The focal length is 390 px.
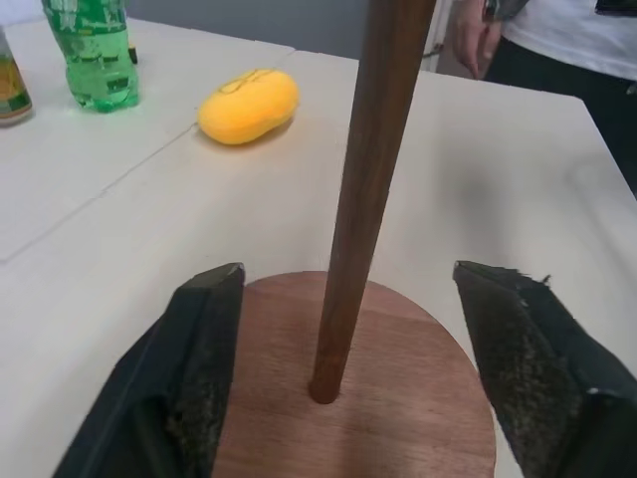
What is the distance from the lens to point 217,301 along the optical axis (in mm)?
78

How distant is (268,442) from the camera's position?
14.8 cm

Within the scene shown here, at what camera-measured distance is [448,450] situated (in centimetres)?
15.0

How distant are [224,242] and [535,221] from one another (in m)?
0.228

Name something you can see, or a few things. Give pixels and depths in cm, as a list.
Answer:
- person (557,50): 66.9 cm
- pole (362,199): 8.5 cm

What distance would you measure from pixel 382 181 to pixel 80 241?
0.751 ft

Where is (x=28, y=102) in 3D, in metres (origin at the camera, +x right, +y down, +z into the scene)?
(-0.259, -0.125, 0.345)

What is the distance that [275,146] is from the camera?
1.149ft

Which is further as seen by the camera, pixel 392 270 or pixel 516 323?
pixel 392 270

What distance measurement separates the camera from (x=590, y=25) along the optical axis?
2.061ft

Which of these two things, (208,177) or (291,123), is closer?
(208,177)

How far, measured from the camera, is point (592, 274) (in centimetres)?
25.4

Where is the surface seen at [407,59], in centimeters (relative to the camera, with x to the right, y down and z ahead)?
(1.6, -3.3, 6.9)

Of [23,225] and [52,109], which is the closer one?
[23,225]

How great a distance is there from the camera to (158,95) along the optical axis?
41.3 cm

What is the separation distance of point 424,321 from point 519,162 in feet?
0.792

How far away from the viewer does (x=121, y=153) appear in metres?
0.323
